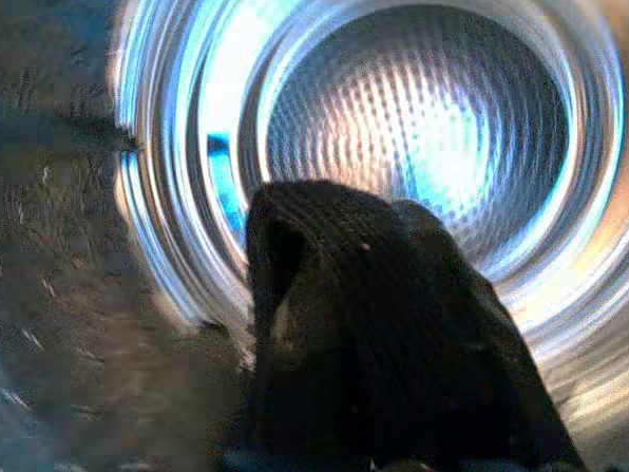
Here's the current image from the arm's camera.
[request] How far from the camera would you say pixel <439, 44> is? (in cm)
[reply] about 43.1 cm
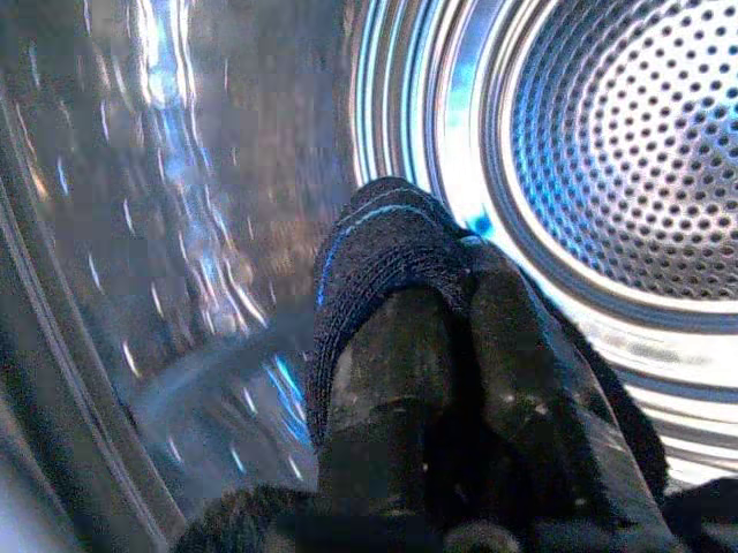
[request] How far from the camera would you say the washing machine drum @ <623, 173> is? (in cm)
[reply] about 43.5 cm
